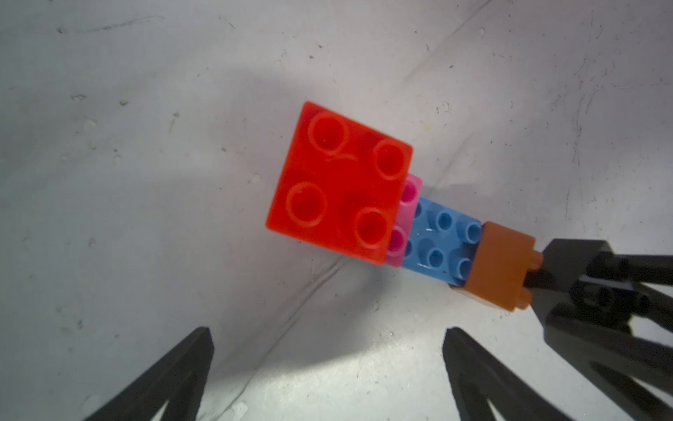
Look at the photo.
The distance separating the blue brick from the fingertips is 66 millimeters.
